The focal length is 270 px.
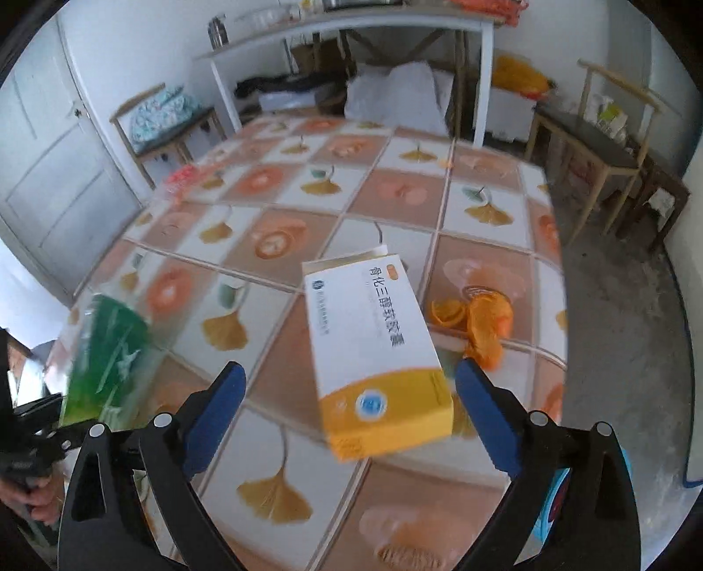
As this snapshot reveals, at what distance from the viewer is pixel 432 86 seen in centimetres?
100.1

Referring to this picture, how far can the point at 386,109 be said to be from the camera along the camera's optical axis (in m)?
1.100

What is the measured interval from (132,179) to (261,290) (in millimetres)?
1745

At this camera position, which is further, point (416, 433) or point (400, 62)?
point (400, 62)

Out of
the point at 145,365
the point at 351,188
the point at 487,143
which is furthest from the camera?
the point at 487,143

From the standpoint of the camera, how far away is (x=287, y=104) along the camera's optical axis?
39.16 inches

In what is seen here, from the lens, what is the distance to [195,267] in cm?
26.5

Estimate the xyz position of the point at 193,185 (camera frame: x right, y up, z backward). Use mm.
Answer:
(-247, 168, -358)

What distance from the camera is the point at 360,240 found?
0.827 ft

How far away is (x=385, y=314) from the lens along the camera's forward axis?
0.166 m

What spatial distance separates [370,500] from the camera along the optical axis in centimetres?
12.8

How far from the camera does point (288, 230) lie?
27.5 centimetres

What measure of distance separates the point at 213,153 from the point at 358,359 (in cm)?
53.1

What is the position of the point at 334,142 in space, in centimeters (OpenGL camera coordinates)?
(-2.2, 23.7, -38.7)

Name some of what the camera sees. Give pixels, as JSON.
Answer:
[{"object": "white bench", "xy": [351, 26]}]

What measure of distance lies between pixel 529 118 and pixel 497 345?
1621 mm

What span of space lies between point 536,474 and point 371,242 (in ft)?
0.740

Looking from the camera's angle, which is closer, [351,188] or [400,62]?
[351,188]
